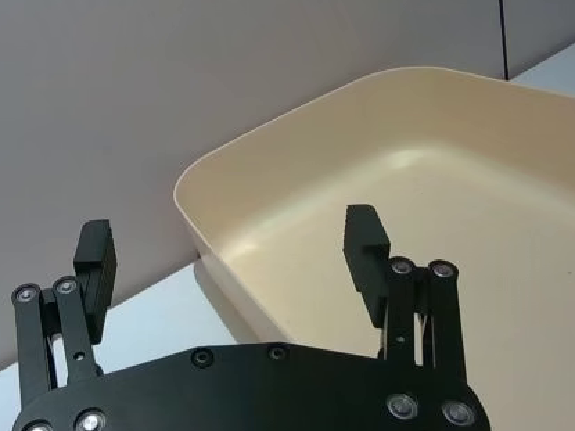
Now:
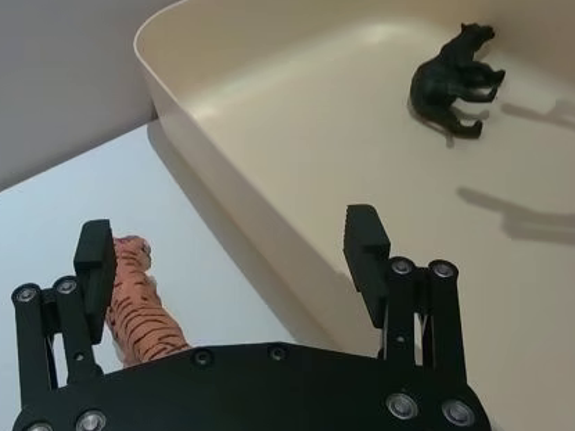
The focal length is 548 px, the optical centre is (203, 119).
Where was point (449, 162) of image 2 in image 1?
[478, 285]
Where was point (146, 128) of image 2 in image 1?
[192, 266]
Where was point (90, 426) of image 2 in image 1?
on the gripper
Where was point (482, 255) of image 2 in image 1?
[517, 381]
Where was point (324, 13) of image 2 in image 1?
[349, 145]
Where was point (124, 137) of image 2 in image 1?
[172, 276]
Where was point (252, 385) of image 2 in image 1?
on the gripper
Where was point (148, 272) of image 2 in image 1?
hidden
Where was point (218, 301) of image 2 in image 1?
out of view
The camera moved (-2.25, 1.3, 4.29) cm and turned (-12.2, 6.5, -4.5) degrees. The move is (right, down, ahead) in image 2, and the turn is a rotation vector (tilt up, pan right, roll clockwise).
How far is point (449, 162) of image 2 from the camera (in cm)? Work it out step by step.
In image 1: (478, 285)
Lens distortion: small
Without the rotation = (478, 285) rotated by (12.2, -6.5, 4.5) degrees = (386, 176)
Disparity in x = 386 − 449 = -63 px
Pixels from centre = 386 − 203 = 183 px
Depth = (focal length × move right − pixels from centre × move ahead) ÷ disparity = (548 × (-2.25) − 183 × 4.29) ÷ (-63) = (-1233 − 785.07) ÷ (-63) = -2018.07 ÷ (-63) = 32.0 cm
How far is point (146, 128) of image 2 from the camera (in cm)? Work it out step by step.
In image 1: (192, 266)
Lens distortion: small
Without the rotation = (192, 266) rotated by (12.2, -6.5, 4.5) degrees = (124, 143)
Disparity in x = 124 − 146 = -22 px
Pixels from centre = 124 − 203 = -79 px
Depth = (focal length × move right − pixels from centre × move ahead) ÷ disparity = (548 × (-2.25) − (-79) × 4.29) ÷ (-22) = (-1233 − (-338.91)) ÷ (-22) = -894.09 ÷ (-22) = 40.6 cm
